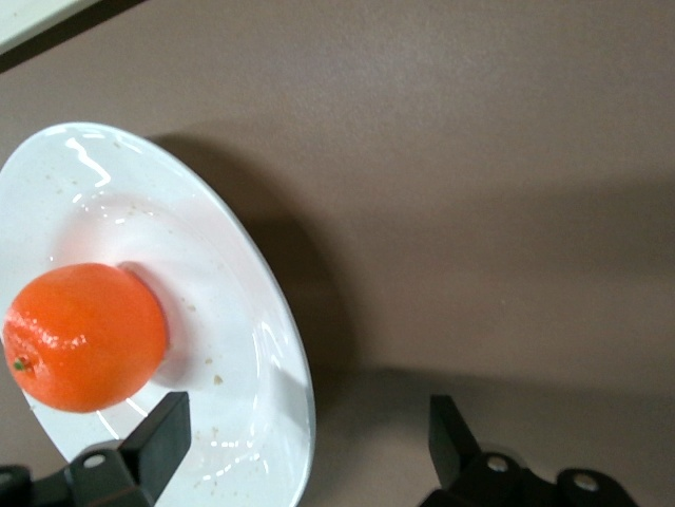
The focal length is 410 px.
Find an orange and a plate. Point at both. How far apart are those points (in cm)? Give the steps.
Orange: at (85, 327), depth: about 18.6 cm
Plate: at (92, 194), depth: about 20.2 cm
Gap in the image plane: about 6.4 cm
Depth gap = 20.2 - 18.6 = 1.6 cm
Distance = sqrt(gap in the image plane^2 + depth gap^2) = sqrt(6.4^2 + 1.6^2) = 6.6 cm
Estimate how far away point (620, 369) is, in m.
0.14
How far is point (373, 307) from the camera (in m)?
0.17
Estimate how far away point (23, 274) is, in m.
0.24
